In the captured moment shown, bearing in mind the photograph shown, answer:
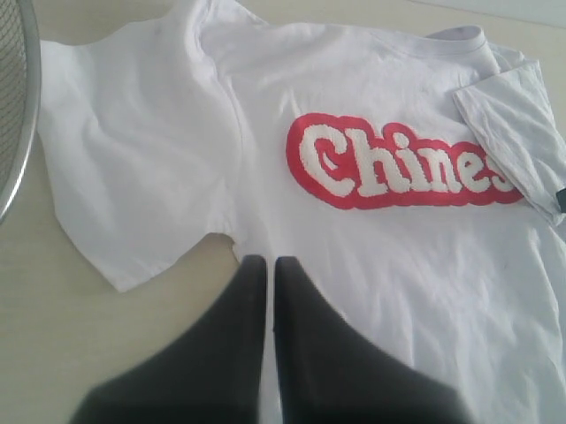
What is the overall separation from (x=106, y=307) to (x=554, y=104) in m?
0.57

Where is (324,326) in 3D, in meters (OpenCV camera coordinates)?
(0.008, 0.024, 0.077)

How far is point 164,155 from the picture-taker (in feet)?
0.99

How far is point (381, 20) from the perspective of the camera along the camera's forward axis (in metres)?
0.48

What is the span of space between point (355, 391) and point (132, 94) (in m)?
0.30

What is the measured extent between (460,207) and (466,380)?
15.1 cm

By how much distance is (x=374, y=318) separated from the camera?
1.066 feet

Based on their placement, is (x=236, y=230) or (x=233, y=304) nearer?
(x=233, y=304)

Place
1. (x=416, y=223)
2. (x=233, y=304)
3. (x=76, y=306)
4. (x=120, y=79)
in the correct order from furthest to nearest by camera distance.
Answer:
(x=416, y=223) → (x=120, y=79) → (x=76, y=306) → (x=233, y=304)

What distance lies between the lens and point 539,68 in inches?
22.02

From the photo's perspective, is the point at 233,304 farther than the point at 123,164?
No

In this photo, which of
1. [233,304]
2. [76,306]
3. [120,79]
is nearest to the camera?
[233,304]

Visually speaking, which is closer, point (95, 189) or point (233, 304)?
point (233, 304)

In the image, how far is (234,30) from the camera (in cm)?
36.5

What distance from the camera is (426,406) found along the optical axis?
50 millimetres

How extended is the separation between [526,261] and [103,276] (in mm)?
366

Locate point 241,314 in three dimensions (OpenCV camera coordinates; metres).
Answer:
(-0.007, 0.023, 0.082)

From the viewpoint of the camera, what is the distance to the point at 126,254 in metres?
0.27

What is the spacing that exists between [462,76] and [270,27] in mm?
225

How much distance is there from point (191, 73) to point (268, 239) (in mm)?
135

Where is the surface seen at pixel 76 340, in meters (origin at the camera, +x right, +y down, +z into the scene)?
(-0.116, 0.085, 0.250)

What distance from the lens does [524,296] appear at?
1.297 feet

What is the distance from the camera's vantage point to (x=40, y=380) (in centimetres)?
23.7
